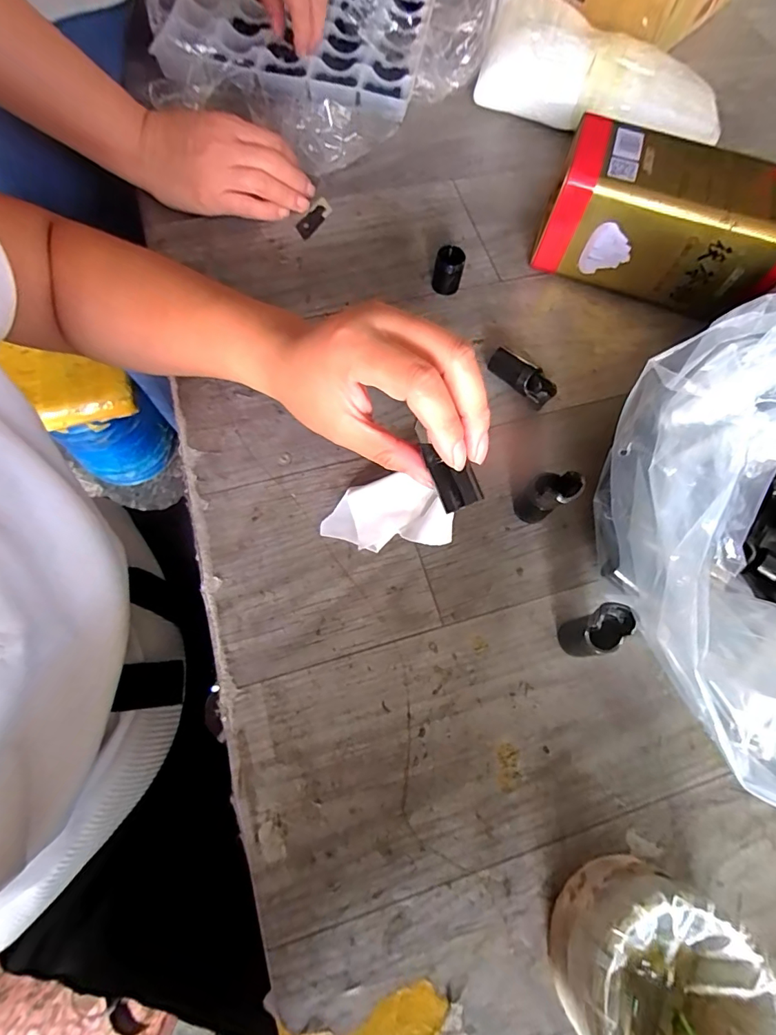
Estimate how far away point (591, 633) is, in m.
0.25
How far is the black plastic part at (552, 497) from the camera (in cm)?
29.1
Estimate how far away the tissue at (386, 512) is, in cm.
29.6
